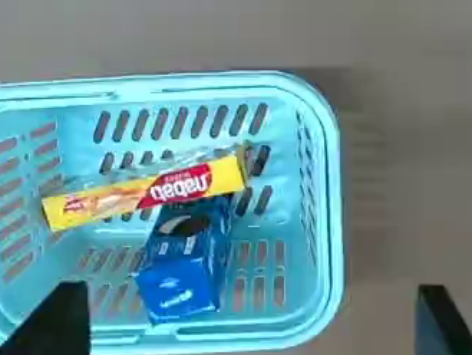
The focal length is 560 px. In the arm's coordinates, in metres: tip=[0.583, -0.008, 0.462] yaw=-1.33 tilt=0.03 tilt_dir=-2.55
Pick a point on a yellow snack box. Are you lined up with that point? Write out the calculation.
Yellow snack box: pixel (201, 173)
Spot straight below the gripper: (280, 95)
Offset right in the image: about -0.074 m
Offset up in the image: about -0.063 m
Image right, in the arm's axes = (cos(yaw), sin(yaw)) = (cos(-1.33), sin(-1.33)) = (0.238, -0.971)
Image up, in the arm's axes = (-sin(yaw), cos(yaw)) = (0.971, 0.238)
Move = offset right * image right + offset up * image up = -0.074 * (0.238, -0.971) + (-0.063) * (0.971, 0.238) = (-0.079, 0.057) m
Goal = tip + move = (0.583, -0.008) + (-0.079, 0.057) = (0.504, 0.049) m
Distance to move = sqrt((-0.079)^2 + 0.057^2) = 0.097 m
Lined up (within 0.02 m)? 0.097 >= 0.02, so no
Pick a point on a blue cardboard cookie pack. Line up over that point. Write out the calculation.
Blue cardboard cookie pack: pixel (178, 276)
Spot straight below the gripper: (280, 95)
Offset right in the image: about -0.084 m
Offset up in the image: about -0.132 m
Image right, in the arm's axes = (cos(yaw), sin(yaw)) = (cos(-1.33), sin(-1.33)) = (0.238, -0.971)
Image up, in the arm's axes = (-sin(yaw), cos(yaw)) = (0.971, 0.238)
Move = offset right * image right + offset up * image up = -0.084 * (0.238, -0.971) + (-0.132) * (0.971, 0.238) = (-0.148, 0.050) m
Goal = tip + move = (0.583, -0.008) + (-0.148, 0.050) = (0.435, 0.042) m
Distance to move = sqrt((-0.148)^2 + 0.050^2) = 0.156 m
Lined up already (within 0.02 m)? 0.156 >= 0.02, so no
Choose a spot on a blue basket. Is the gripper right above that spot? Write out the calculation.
Blue basket: pixel (13, 140)
Spot straight below the gripper: (280, 95)
Offset right in the image: about -0.249 m
Offset up in the image: about -0.027 m
Image right, in the arm's axes = (cos(yaw), sin(yaw)) = (cos(-1.33), sin(-1.33)) = (0.238, -0.971)
Image up, in the arm's axes = (-sin(yaw), cos(yaw)) = (0.971, 0.238)
Move = offset right * image right + offset up * image up = -0.249 * (0.238, -0.971) + (-0.027) * (0.971, 0.238) = (-0.085, 0.235) m
Goal = tip + move = (0.583, -0.008) + (-0.085, 0.235) = (0.498, 0.227) m
Distance to move = sqrt((-0.085)^2 + 0.235^2) = 0.250 m
Lined up (within 0.02 m)? 0.250 >= 0.02, so no
